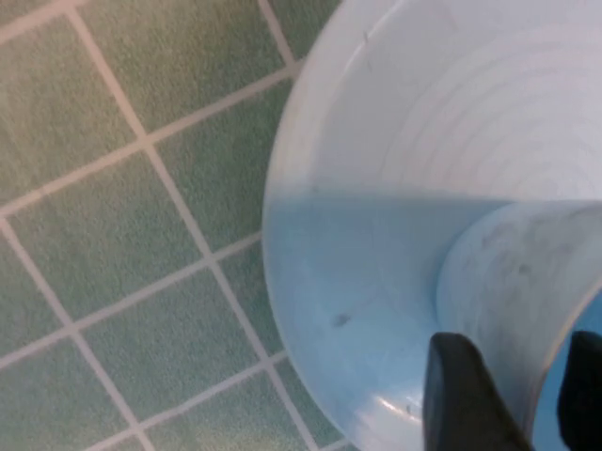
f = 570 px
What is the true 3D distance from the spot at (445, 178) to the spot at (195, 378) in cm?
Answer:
11.9 cm
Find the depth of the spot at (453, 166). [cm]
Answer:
19.3 cm
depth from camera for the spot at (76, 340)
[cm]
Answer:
21.2 cm
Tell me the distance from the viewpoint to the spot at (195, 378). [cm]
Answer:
22.0 cm
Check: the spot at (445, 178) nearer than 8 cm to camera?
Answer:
No
